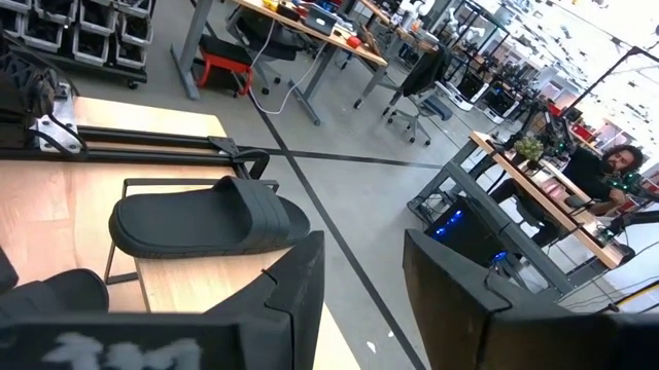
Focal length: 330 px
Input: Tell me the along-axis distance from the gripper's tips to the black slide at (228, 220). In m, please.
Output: 0.263 m along the approach axis.
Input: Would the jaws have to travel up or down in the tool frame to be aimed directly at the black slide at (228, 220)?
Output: Move the gripper down.
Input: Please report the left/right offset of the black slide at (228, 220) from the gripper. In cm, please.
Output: Maybe 13.4 cm left.
